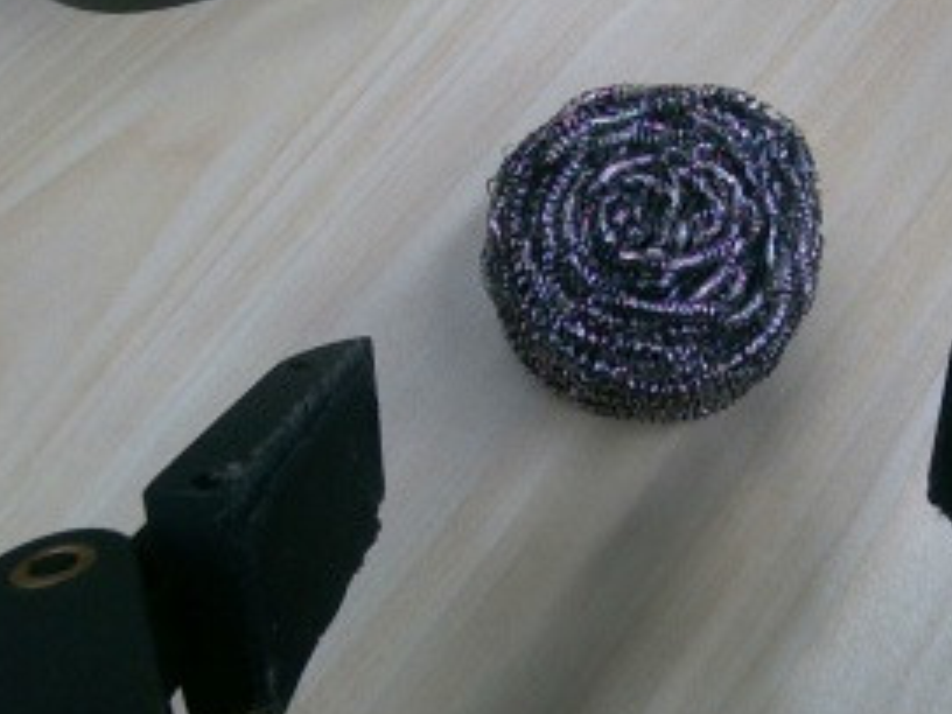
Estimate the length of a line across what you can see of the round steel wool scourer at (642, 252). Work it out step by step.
Physical span: about 5.4 cm
Endpoints: (484, 252), (820, 252)
Span in the image = 820 - 484 = 336 px
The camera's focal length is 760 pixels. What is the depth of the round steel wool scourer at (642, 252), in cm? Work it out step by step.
Distance = focal length * physical span / span in the image = 760 * 5.4 / 336 = 12.2 cm
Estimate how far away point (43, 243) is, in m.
0.16
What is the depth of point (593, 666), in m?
0.14
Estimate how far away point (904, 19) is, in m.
0.18
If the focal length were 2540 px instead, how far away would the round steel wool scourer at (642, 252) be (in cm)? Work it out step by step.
Distance = focal length * physical span / span in the image = 2540 * 5.4 / 336 = 40.8 cm
